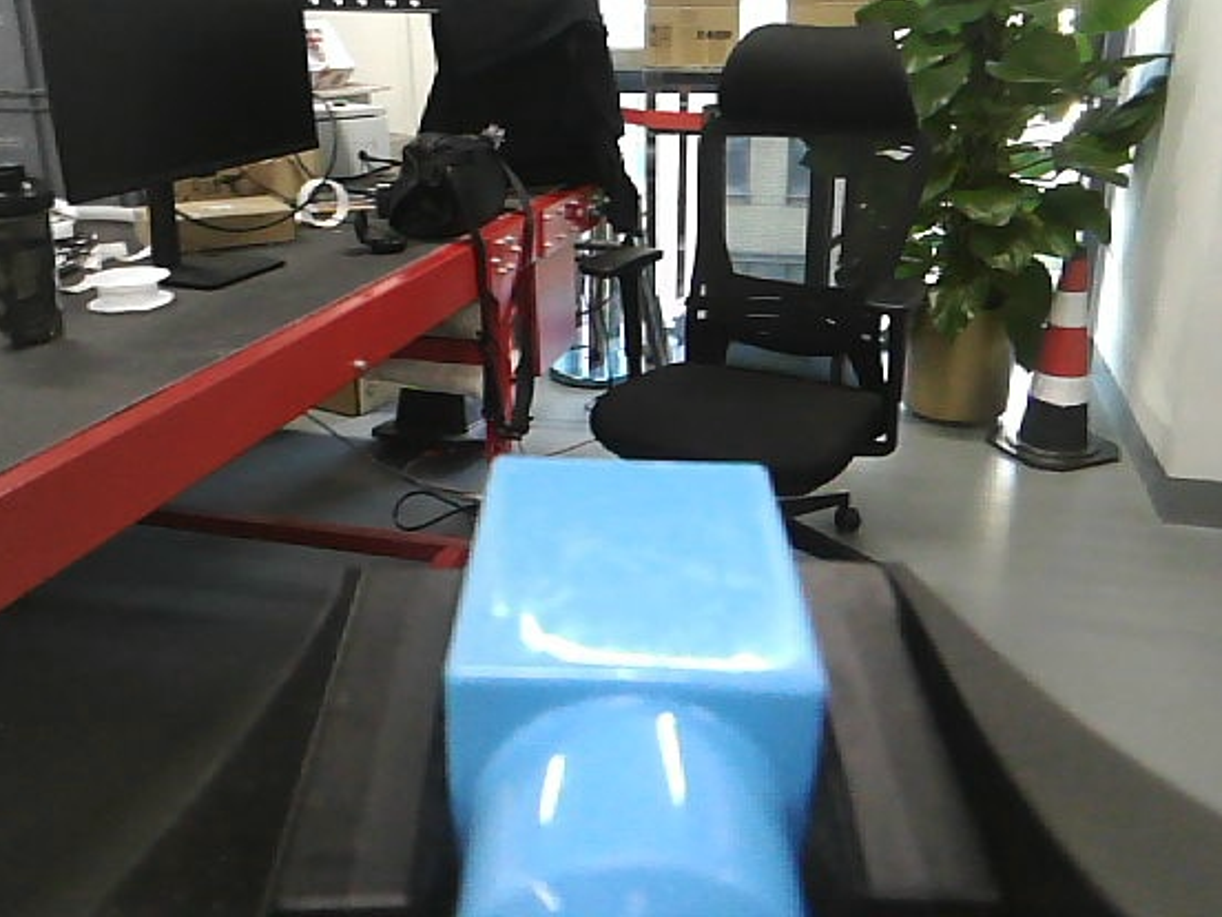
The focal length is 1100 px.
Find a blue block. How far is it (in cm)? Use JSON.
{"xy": [632, 552], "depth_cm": 9.4}
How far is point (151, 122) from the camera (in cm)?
147.5
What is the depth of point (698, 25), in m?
2.902
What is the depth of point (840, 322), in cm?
216.8
